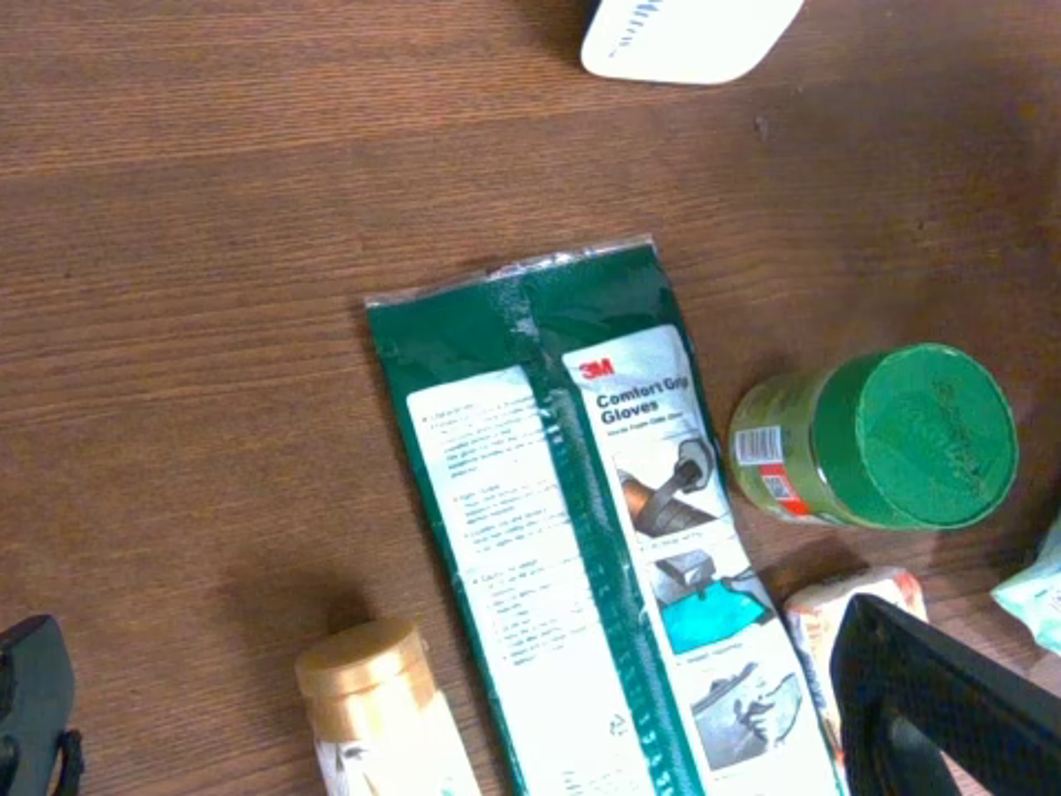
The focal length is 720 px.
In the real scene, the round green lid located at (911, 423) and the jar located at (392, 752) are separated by 216 millimetres, point to point.
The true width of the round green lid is 73 millimetres.
